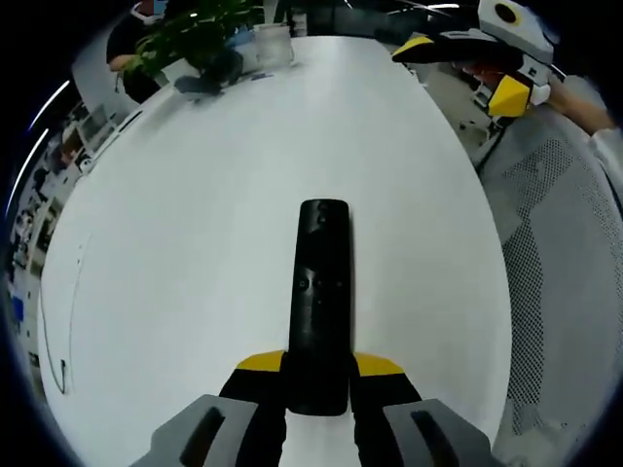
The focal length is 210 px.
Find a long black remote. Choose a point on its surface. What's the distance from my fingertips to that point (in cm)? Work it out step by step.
Where the fingertips would meet: at (318, 331), depth ≈ 12.4 cm
Long black remote: at (316, 360), depth ≈ 10.3 cm
Forward = object depth − fingertip depth = 10.3 − 12.4 = -2.1 cm
Right of the fingertips ≈ -0.1 cm
Down from the fingertips ≈ 0.9 cm
Distance = √(forward² + right² + down²) = √((-2.1)² + (-0.1)² + 0.9²) = 2.3 cm
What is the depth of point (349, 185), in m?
0.180
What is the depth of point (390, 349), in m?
0.125
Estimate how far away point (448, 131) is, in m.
0.228
